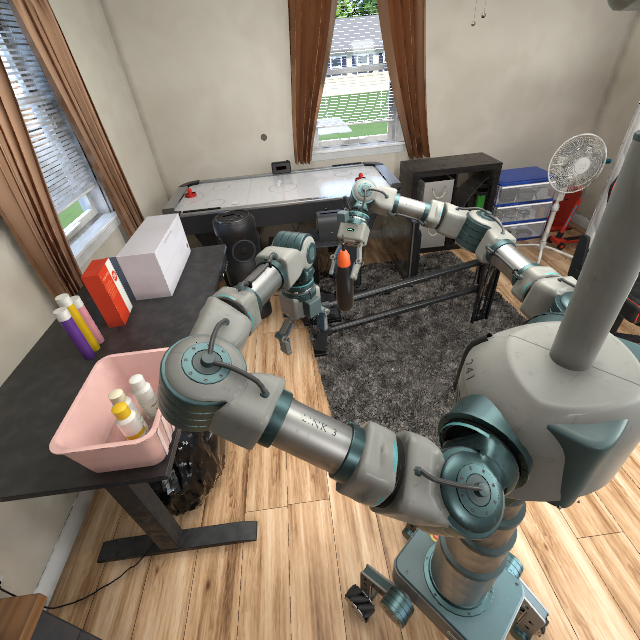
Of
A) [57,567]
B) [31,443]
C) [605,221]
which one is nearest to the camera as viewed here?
[605,221]

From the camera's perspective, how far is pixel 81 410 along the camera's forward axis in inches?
34.75

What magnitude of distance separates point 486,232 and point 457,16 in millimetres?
2906

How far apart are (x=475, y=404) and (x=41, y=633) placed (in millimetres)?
1104

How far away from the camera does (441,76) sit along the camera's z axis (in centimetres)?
296.2

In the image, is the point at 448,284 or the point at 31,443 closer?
the point at 31,443

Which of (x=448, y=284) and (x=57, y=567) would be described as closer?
(x=57, y=567)

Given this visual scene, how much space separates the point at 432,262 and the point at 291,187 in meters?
1.445

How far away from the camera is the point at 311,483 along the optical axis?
171.8cm

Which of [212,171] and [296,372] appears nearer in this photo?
[296,372]

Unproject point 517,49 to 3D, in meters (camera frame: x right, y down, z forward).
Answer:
(1.626, -2.227, 2.900)

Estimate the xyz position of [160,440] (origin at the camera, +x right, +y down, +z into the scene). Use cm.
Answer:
(-37.7, 28.5, 83.3)

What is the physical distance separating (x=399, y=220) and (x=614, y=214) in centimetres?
269.7

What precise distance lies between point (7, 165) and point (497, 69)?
3.494 metres

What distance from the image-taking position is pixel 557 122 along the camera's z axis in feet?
10.740

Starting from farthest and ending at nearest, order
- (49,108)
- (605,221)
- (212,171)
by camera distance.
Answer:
1. (212,171)
2. (49,108)
3. (605,221)

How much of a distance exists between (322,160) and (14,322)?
2.684m

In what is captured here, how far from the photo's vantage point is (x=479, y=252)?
0.886 metres

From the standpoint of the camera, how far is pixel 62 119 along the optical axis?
192.7cm

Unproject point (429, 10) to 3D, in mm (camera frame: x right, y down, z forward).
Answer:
(837, -2367, 2694)

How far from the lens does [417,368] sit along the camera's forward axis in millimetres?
2250

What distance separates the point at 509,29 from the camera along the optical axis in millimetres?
2814

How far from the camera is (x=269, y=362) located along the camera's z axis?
94.79 inches
